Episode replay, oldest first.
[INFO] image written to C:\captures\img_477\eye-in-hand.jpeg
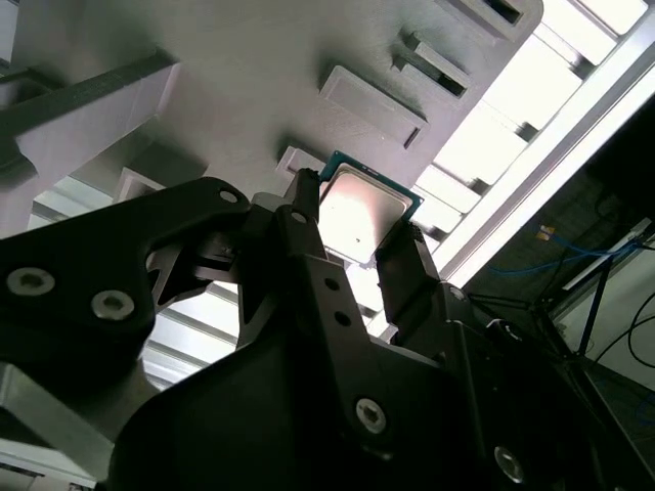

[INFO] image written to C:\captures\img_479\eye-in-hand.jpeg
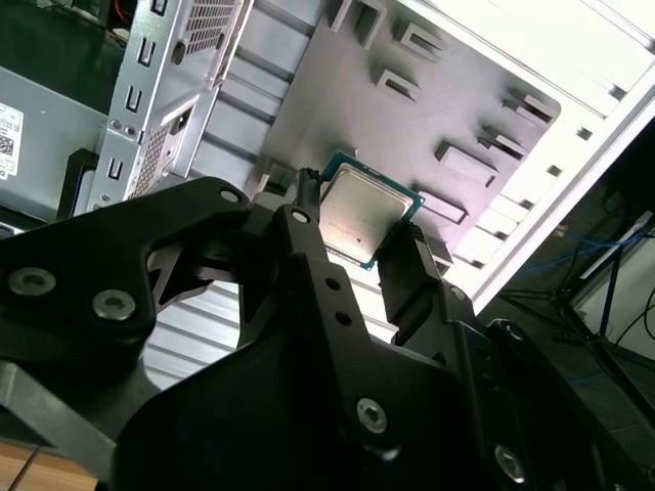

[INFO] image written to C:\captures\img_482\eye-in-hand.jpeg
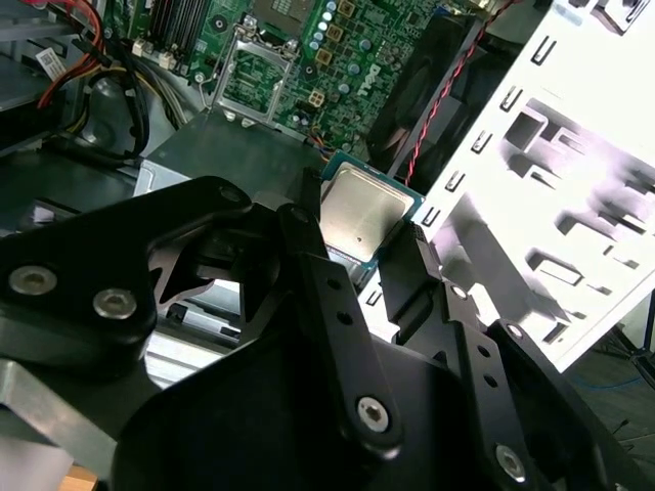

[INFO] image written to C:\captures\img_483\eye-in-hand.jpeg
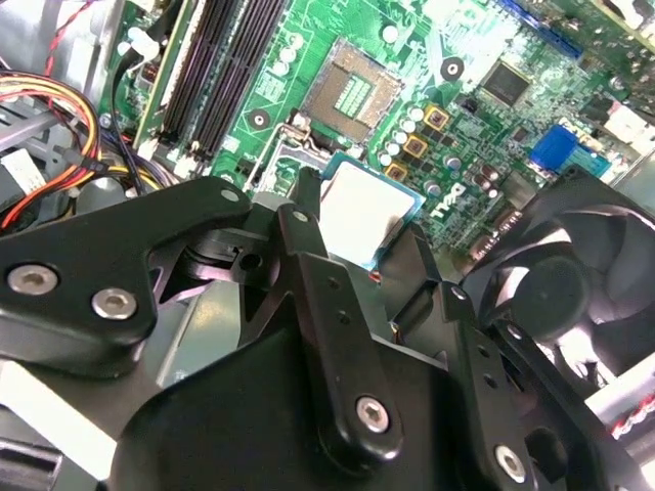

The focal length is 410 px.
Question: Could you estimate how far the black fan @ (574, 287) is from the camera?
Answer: 15.3 centimetres

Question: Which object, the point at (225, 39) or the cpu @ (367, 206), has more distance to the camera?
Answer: the point at (225, 39)

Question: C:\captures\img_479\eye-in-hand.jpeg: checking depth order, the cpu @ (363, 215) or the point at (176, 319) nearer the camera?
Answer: the cpu @ (363, 215)

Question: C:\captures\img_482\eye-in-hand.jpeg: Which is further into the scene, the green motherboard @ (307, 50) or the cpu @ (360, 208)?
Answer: the green motherboard

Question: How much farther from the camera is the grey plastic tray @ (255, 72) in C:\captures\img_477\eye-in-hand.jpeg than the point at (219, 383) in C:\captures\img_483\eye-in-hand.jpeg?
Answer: 14.3 centimetres

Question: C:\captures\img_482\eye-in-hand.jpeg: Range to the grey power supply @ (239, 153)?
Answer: 27.3 centimetres

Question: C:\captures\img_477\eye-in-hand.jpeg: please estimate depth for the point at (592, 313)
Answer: 106.3 centimetres

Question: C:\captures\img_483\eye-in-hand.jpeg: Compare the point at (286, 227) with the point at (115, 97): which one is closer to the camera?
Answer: the point at (286, 227)

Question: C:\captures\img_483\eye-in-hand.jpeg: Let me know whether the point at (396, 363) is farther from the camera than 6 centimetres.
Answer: yes

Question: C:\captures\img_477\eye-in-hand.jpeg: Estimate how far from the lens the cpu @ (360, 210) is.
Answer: 14.9 centimetres

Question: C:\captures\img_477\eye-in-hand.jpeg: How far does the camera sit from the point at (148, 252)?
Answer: 8.2 centimetres

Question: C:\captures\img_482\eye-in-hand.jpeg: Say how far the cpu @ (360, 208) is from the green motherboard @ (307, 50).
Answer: 21.5 centimetres

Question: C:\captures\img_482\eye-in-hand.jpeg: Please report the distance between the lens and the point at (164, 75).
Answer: 32.7 centimetres

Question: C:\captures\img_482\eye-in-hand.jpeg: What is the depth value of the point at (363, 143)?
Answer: 35.0 centimetres

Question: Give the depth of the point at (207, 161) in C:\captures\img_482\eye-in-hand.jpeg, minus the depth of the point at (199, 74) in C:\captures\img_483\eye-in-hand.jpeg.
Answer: 3.6 centimetres

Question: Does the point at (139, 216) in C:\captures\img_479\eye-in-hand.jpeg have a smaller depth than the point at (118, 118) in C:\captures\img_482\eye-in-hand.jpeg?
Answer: yes

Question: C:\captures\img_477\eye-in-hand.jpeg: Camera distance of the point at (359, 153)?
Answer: 22.8 centimetres

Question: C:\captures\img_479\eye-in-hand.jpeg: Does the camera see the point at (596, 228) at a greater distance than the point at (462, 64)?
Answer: yes

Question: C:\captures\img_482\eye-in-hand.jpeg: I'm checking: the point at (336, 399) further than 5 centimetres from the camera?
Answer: yes

